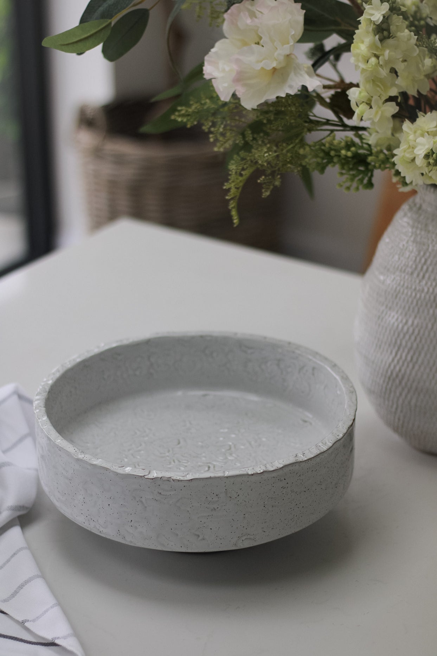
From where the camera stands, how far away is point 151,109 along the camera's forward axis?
2.59 metres

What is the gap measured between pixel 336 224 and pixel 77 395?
216 centimetres

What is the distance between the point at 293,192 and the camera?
2658 mm

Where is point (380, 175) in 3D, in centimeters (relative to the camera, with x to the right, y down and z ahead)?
(55, -52, 236)

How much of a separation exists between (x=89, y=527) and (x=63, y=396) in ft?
0.49

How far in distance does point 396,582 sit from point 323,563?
2.2 inches

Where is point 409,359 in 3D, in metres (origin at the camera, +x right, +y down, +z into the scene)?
(0.16, 0.03, 0.60)

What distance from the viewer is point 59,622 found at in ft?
1.52

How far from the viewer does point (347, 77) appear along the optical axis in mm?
2090

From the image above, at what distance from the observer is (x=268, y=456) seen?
595mm

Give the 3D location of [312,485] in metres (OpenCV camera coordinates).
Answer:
(0.07, 0.11, 0.48)

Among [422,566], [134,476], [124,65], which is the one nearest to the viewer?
[134,476]

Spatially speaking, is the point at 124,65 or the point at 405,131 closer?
the point at 405,131

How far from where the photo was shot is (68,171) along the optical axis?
268cm

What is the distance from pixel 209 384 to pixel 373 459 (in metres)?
0.18

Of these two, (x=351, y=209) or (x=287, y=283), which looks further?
(x=351, y=209)

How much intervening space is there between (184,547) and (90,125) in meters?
2.05

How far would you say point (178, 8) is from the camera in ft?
1.67

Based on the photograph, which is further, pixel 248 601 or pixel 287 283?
pixel 287 283

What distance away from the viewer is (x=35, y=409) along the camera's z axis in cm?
53

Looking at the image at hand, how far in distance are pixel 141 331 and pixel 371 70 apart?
1.59 feet

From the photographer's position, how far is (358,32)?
494 mm

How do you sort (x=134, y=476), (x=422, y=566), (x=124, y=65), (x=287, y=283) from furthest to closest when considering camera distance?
1. (x=124, y=65)
2. (x=287, y=283)
3. (x=422, y=566)
4. (x=134, y=476)
